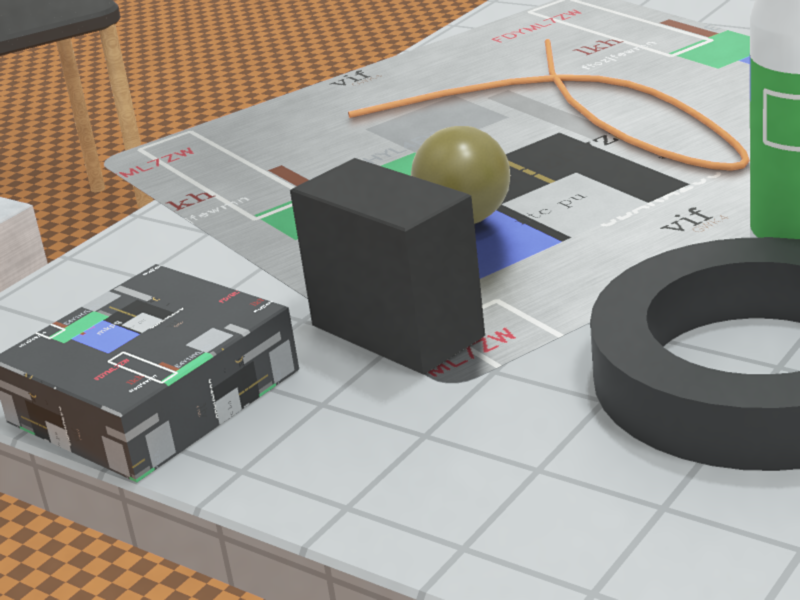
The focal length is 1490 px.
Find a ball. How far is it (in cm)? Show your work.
Position in the image: (466, 166)
Endpoints: (428, 138), (504, 196)
Size in pixels = sqrt((504 - 428)^2 + (196 - 138)^2) = 96 px
True size ≈ 4.1 cm
Distance from the camera = focal length * true size / size in pixels = 1490 * 4.1 / 96 = 63.6 cm
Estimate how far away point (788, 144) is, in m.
0.546
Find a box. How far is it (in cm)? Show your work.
Position in the image: (146, 369)
Endpoints: (37, 435), (270, 301)
Size in pixels = sqrt((270 - 37)^2 + (435 - 301)^2) = 269 px
True size ≈ 9.6 cm
Distance from the camera = focal length * true size / size in pixels = 1490 * 9.6 / 269 = 53.2 cm
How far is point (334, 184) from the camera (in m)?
0.555
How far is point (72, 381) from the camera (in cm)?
51.5
